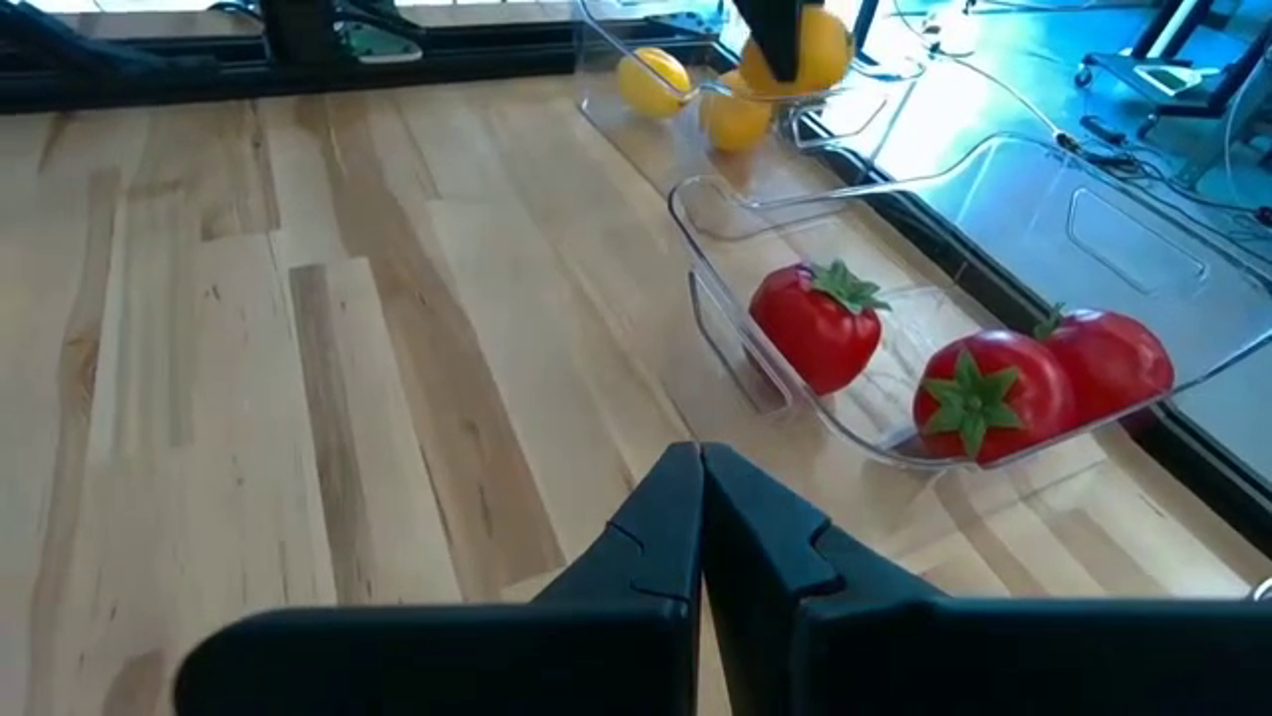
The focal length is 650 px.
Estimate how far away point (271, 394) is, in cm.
31.3
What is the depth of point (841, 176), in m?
0.520
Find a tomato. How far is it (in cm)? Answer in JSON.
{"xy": [815, 305], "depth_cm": 31.1}
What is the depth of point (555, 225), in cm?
43.5
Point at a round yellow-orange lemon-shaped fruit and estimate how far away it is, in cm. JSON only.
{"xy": [656, 98], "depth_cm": 53.4}
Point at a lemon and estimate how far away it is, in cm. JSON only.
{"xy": [736, 118], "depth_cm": 50.4}
